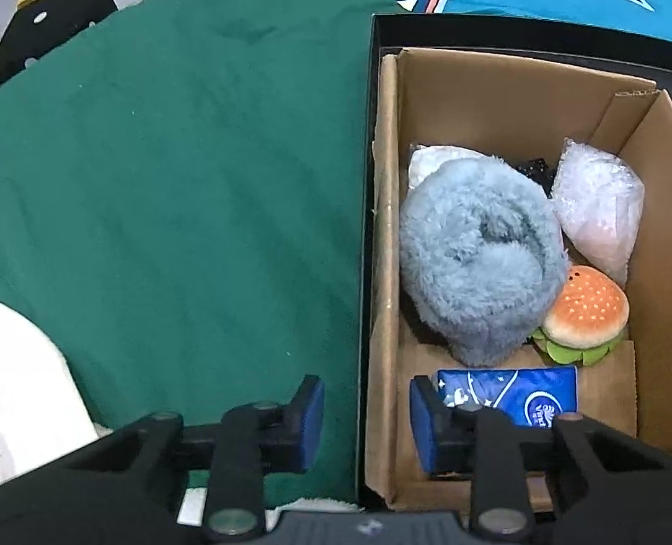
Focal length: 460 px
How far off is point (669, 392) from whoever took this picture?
17.9 centimetres.
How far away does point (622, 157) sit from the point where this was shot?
23.3 centimetres.
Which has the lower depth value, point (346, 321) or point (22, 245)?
Point (346, 321).
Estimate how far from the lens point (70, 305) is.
28.6 centimetres.
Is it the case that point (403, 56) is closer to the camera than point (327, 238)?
Yes.
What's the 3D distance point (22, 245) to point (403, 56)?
31.6 centimetres.
